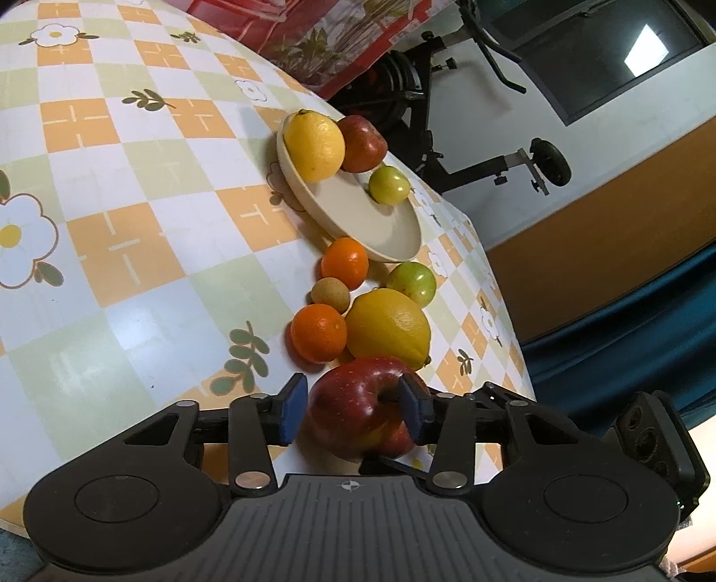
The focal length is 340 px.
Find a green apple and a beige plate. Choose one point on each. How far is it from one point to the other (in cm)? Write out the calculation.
Green apple: at (414, 280), depth ≈ 27.7 cm
Beige plate: at (389, 231), depth ≈ 36.8 cm
Gap across the image ≈ 6.2 cm
Depth gap = 36.8 − 27.7 = 9.1 cm
Distance = √(gap across the image² + depth gap²) = √(6.2² + 9.1²) = 11.0 cm
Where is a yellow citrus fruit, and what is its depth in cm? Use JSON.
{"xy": [314, 142], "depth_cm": 24.6}
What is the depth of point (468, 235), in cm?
64.1
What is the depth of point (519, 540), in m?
0.041
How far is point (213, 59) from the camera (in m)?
0.282
